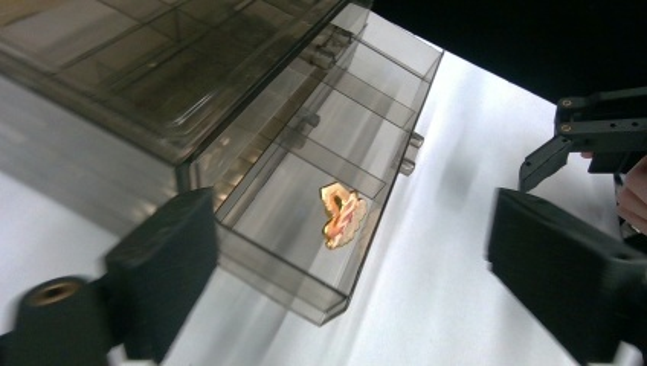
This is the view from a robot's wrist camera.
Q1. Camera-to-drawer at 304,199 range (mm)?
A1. 225 mm.

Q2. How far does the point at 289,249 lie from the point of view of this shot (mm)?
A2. 202 mm.

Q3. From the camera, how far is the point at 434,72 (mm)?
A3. 244 mm.

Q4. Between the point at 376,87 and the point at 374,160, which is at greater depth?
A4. The point at 376,87.

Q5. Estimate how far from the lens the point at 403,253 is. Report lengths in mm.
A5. 222 mm.

